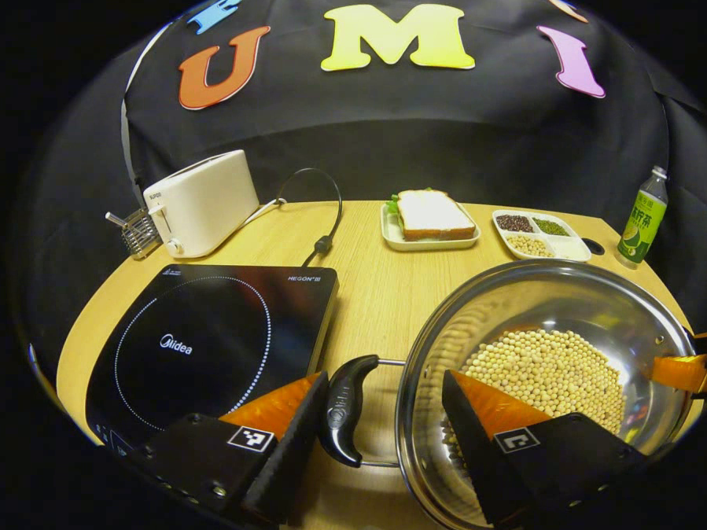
[request] Could you estimate how much farther the small plate near (429, 244) is from the camera than the black induction cooktop near (206, 341)?
[reply] 14.8 cm.
[request] How much farther than point (415, 303) is point (425, 241) from the camera?
[reply] 6.9 cm.
[request] Could you estimate how far the wooden table near (372, 298) is from the camera?
[reply] 26.7 cm.
[request] Between point (278, 234) and point (453, 309), which is nearer the lens?
[reply] Point (453, 309).
[request] At what distance from the camera does point (306, 332) appear?
[reply] 17.9 cm.
[request] Camera-to-point (474, 333) range?
[reply] 17.2 cm.
[request] How far away from the viewer does point (557, 310) sit?
[reply] 17.1 cm.
